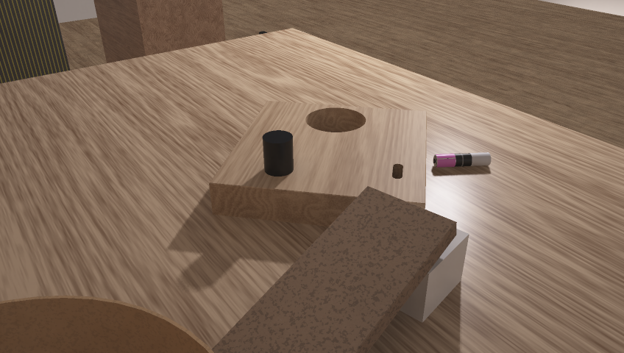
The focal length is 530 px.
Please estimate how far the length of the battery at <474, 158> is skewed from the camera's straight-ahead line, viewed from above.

86°

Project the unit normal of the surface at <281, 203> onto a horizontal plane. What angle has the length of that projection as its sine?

90°

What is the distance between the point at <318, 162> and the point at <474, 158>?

13.1 cm

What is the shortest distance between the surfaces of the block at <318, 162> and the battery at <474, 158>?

0.7 cm

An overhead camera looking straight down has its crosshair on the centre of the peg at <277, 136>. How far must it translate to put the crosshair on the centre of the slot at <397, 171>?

8.3 cm

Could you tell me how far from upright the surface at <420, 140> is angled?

90°

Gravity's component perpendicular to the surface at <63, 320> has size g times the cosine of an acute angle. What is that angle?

89°

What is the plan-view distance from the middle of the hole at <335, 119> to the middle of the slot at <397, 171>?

9.8 cm

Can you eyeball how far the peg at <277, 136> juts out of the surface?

2.5 cm

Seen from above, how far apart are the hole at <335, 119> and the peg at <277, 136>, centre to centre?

9.6 cm

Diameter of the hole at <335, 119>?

5.1 cm

